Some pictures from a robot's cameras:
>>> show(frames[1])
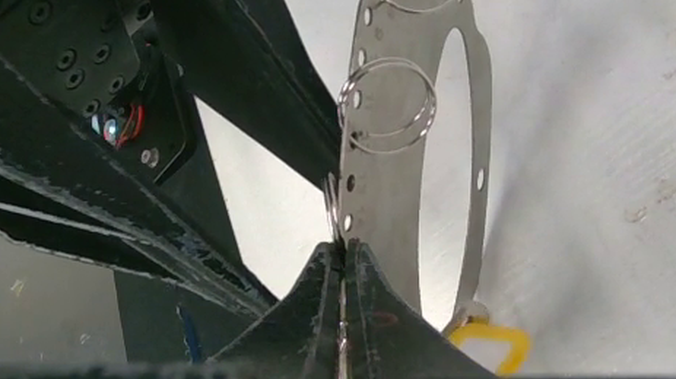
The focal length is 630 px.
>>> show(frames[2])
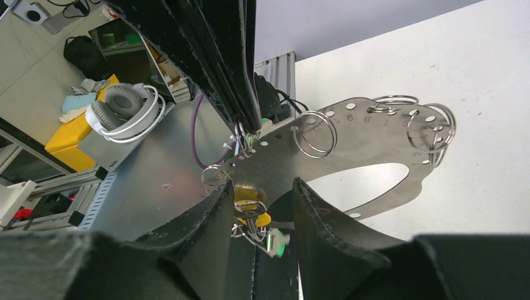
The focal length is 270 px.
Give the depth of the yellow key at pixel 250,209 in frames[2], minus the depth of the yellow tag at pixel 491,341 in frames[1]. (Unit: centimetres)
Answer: -6.3 cm
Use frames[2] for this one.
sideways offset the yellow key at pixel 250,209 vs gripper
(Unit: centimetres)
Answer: left: 0.9 cm
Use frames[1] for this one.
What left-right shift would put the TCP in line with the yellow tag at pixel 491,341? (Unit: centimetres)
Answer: right: 5.6 cm
